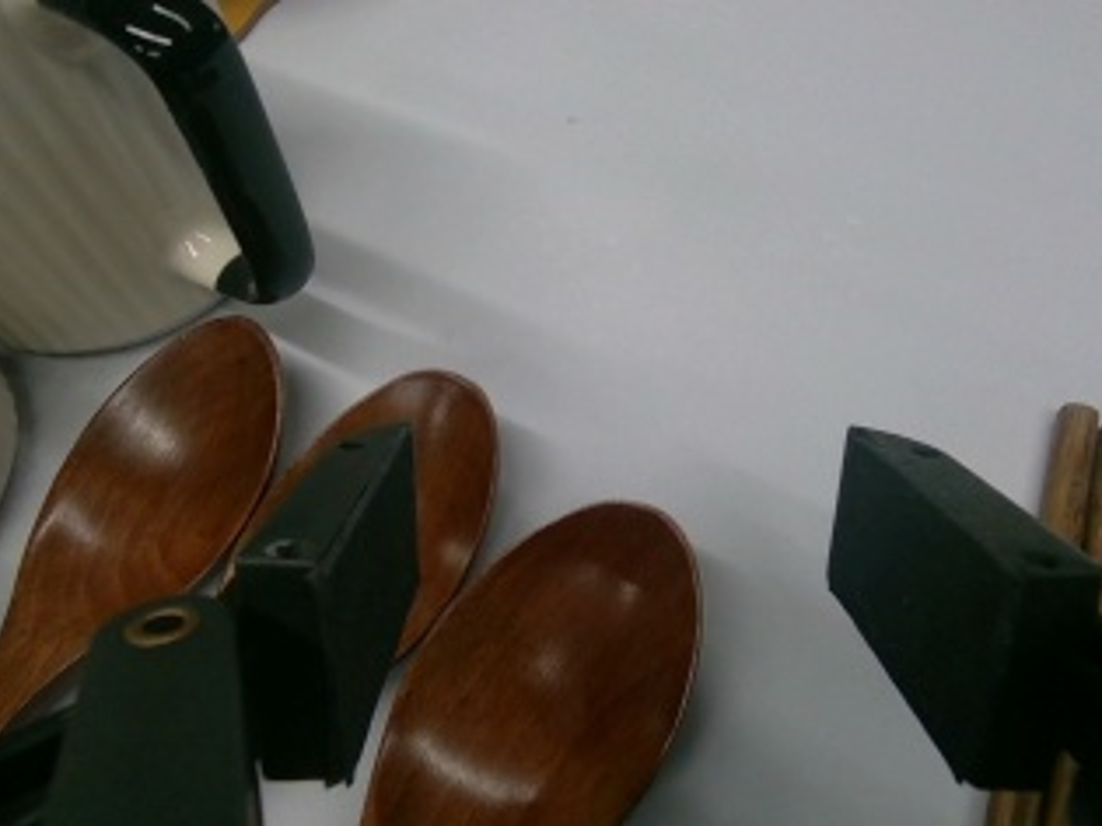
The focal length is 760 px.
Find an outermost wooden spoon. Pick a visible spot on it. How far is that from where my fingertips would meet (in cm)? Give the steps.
Where the fingertips would meet: at (612, 464), depth ≈ 11.2 cm
Outermost wooden spoon: at (162, 474), depth ≈ 15.1 cm
Ahead = object depth - fingertip depth = 15.1 - 11.2 = 3.9 cm
Right of the fingertips ≈ -8.7 cm
Down from the fingertips ≈ 0.4 cm
Total distance = √(ahead² + right² + down²) = √(3.9² + (-8.7)² + 0.4²) = 9.5 cm
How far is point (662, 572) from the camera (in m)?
0.124
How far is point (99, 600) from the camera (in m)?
0.136
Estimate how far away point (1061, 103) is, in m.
0.207
